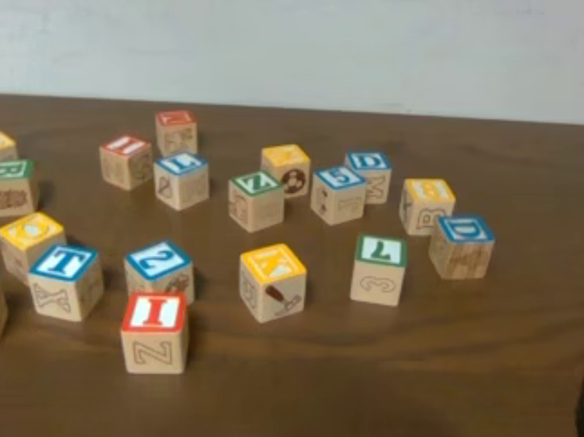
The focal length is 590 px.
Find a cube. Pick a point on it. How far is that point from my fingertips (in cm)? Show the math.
Where the fingertips would meet: pixel (277, 436), depth ≈ 9.5 cm
Cube: pixel (273, 275), depth ≈ 32.9 cm
Forward = object depth − fingertip depth = 32.9 − 9.5 = 23.4 cm
Right of the fingertips ≈ -0.2 cm
Down from the fingertips ≈ -0.5 cm
Straight-line distance = √(forward² + right² + down²) = √(23.4² + (-0.2)² + (-0.5)²) = 23.4 cm
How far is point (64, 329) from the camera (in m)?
0.329
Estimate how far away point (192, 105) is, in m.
0.607
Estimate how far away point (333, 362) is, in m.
0.317
